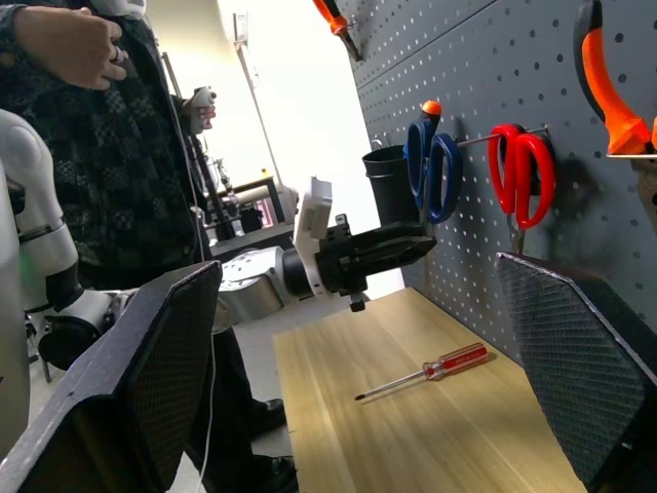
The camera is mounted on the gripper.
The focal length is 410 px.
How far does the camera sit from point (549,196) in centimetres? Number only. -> 30.0
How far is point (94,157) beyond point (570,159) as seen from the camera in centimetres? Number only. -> 51.5
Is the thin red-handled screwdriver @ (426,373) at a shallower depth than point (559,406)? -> no
